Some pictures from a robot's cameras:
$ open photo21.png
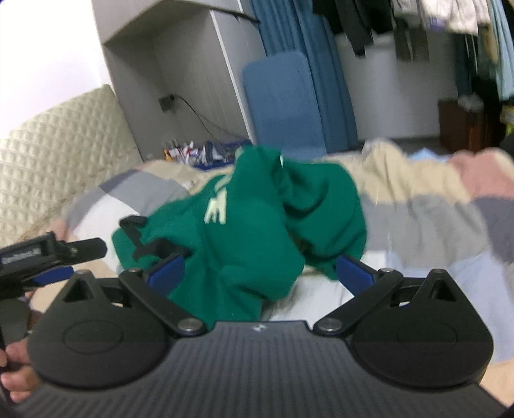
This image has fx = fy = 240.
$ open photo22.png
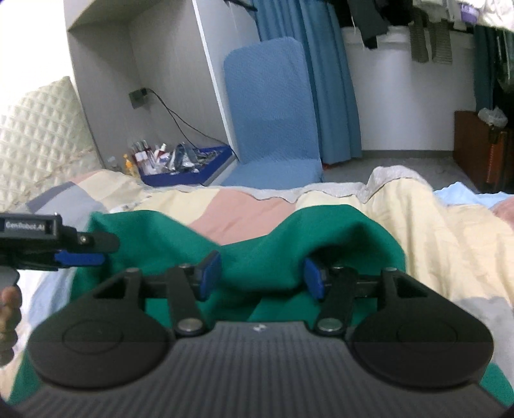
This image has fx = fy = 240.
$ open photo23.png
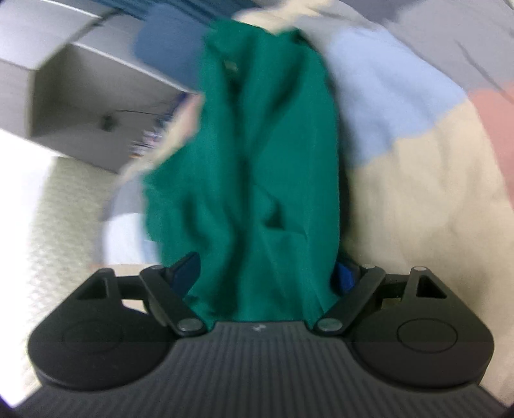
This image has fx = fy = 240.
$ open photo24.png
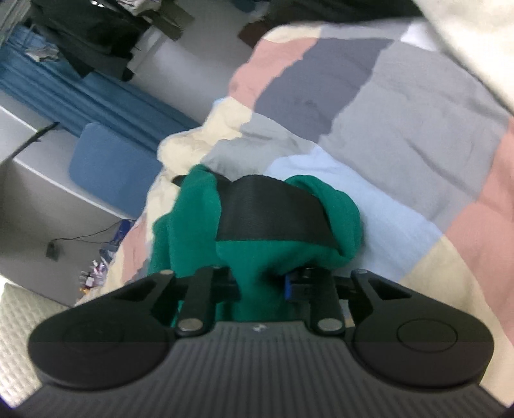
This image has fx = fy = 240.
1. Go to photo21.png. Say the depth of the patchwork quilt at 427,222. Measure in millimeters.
roughly 364 mm
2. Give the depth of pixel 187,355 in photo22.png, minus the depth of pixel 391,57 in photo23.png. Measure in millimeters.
-138 mm
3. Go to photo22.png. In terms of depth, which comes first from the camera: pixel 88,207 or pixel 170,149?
pixel 88,207
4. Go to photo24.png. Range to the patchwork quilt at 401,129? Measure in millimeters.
roughly 170 mm
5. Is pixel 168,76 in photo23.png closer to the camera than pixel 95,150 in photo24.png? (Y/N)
N
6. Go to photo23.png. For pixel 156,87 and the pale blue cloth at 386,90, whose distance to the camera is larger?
pixel 156,87
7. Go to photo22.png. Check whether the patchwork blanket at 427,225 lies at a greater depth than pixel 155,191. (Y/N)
N
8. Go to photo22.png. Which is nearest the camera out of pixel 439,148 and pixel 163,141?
pixel 163,141
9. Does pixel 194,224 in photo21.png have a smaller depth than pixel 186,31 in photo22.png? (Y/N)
Y
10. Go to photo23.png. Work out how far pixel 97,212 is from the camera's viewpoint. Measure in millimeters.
roughly 943 mm
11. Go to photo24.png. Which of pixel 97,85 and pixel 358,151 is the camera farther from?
pixel 97,85
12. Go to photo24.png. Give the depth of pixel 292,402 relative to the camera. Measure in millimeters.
roughly 33 mm
